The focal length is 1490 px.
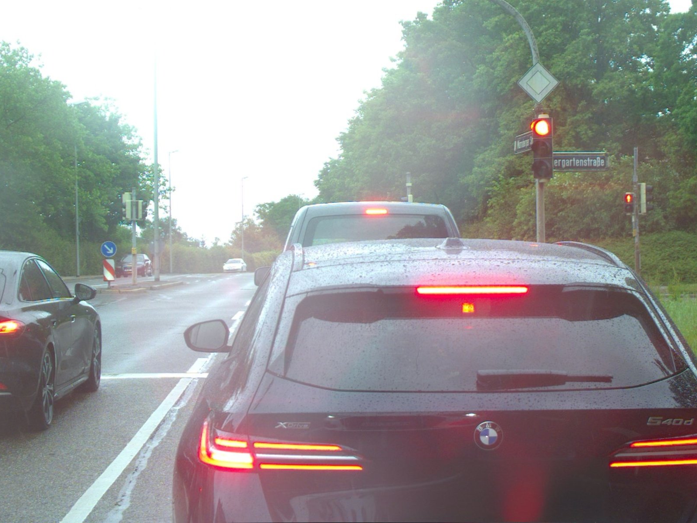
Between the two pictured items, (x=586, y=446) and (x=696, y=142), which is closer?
(x=586, y=446)

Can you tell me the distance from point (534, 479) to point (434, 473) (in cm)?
28

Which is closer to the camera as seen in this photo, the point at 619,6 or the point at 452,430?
the point at 452,430

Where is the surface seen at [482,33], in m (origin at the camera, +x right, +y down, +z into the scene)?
(5.99, -10.08, 66.48)

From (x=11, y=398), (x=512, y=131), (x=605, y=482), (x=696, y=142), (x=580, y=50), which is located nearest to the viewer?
(x=605, y=482)

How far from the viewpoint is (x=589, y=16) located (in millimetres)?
59175

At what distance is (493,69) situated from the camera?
6155 cm

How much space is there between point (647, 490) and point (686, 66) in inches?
1974

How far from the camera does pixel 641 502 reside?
4138 millimetres

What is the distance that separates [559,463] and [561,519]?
15 centimetres

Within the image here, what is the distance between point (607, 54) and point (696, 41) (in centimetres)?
561

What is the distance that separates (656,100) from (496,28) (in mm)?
12652

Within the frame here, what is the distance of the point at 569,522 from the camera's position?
4.16 m

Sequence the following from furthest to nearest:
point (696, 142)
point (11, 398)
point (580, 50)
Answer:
point (580, 50) → point (696, 142) → point (11, 398)

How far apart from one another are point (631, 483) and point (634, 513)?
0.39 feet

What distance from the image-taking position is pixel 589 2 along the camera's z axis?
197 ft

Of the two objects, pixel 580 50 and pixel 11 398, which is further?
pixel 580 50

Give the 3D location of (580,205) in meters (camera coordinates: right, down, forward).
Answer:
(8.04, -1.93, 51.67)

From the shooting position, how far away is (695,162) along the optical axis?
53.7 meters

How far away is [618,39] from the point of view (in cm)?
5919

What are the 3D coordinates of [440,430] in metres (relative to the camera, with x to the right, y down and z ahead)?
(0.26, 0.47, 4.19)

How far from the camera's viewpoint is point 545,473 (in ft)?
13.6

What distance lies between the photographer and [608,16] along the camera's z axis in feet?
208
